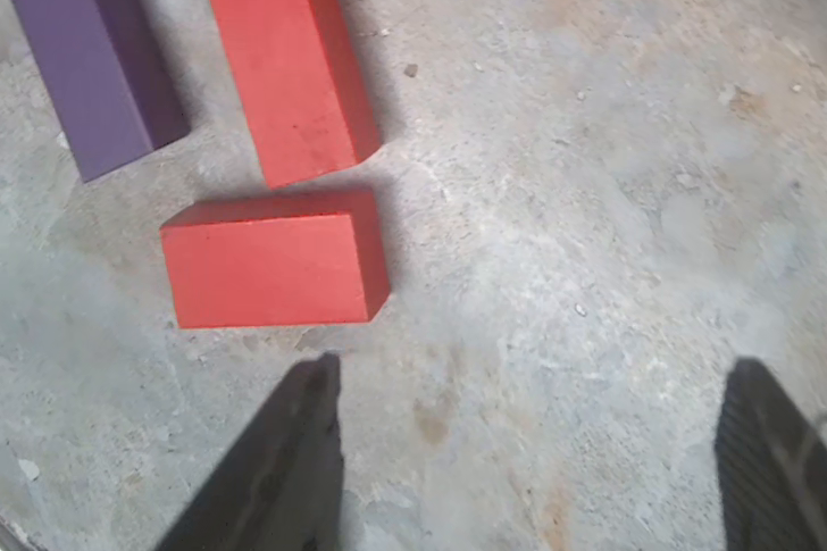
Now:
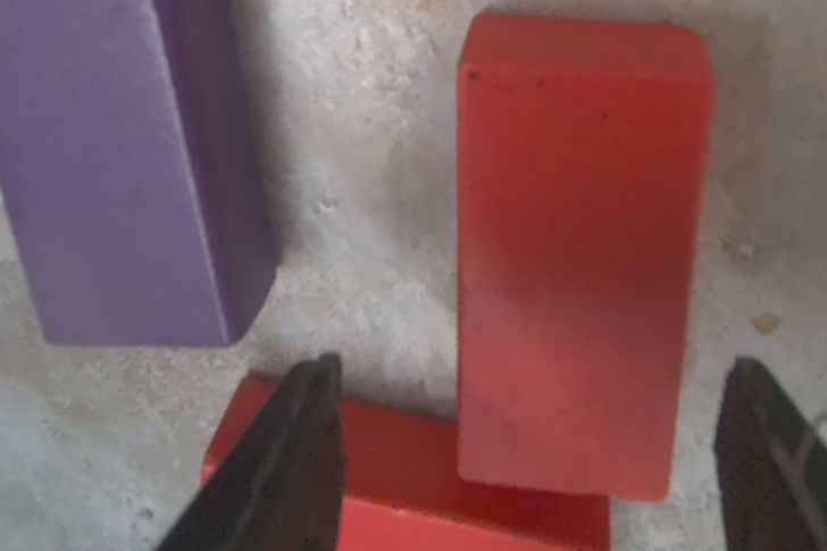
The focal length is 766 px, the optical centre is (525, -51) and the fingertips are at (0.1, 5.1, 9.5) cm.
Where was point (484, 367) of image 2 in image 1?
[259, 121]
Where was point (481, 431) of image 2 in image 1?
[269, 155]
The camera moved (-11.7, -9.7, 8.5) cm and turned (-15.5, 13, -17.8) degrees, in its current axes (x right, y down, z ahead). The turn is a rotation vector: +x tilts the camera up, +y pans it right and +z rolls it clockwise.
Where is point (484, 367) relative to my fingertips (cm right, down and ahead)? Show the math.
In image 1: (259, 121)
Lens distortion: small
Without the rotation = (259, 121) rotated by (15.5, -13, 17.8) degrees = (37, -207)
Parallax in y = -207 - 367 = -574 px
Pixels from centre = -207 - (-51) = -156 px
Depth = (focal length × move down - pixels from centre × move ahead) / parallax = (766 × (-9.7) - (-156) × 8.5) / (-574) = (-7430.2 - (-1326)) / (-574) = -6104.2 / (-574) = 10.6 cm
Right of the camera ≈ -0.6 cm
Down from the camera ≈ 5.4 cm
Offset = (right, down, depth) - fingertips = (-0.6, 5.4, 10.6) - (0.1, 5.1, 9.5) = (-0.7, 0.3, 1.1) cm
Would closing now pinch that exact spot? maybe
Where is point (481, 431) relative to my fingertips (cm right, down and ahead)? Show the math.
In image 1: (269, 155)
Lens distortion: small
Without the rotation = (269, 155) rotated by (15.5, -13, 17.8) degrees = (42, -167)
Parallax in y = -167 - 431 = -598 px
Pixels from centre = -167 - (-51) = -116 px
Depth = (focal length × move down - pixels from centre × move ahead) / parallax = (766 × (-9.7) - (-116) × 8.5) / (-598) = (-7430.2 - (-986)) / (-598) = -6444.2 / (-598) = 10.8 cm
Right of the camera ≈ -0.6 cm
Down from the camera ≈ 6.3 cm
Offset = (right, down, depth) - fingertips = (-0.6, 6.3, 10.8) - (0.1, 5.1, 9.5) = (-0.7, 1.2, 1.3) cm
Would closing now pinch that exact spot? maybe
